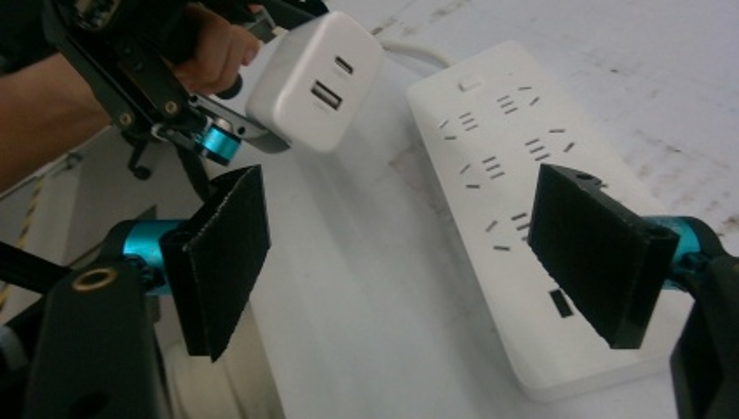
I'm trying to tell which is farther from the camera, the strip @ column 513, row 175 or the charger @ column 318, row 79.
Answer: the strip
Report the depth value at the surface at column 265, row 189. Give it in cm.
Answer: ~33.2 cm
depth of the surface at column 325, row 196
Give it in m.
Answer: ~0.298 m
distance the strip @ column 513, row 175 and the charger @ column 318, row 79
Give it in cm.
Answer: ~11.7 cm
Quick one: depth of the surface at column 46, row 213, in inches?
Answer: ~83.4 in
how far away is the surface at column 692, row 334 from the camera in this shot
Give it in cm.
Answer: ~6.6 cm
